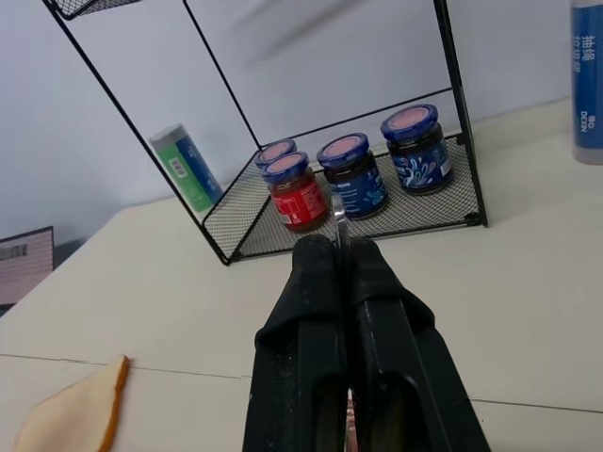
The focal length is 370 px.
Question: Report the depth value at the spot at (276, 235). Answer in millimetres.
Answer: 460 millimetres

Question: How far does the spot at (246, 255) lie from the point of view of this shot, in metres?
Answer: 0.447 metres

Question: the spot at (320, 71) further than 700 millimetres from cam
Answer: no

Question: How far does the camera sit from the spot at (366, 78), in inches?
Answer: 19.3 inches

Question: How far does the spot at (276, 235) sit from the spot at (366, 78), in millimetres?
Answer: 239 millimetres

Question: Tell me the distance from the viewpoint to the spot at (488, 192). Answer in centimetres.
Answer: 36.1 centimetres

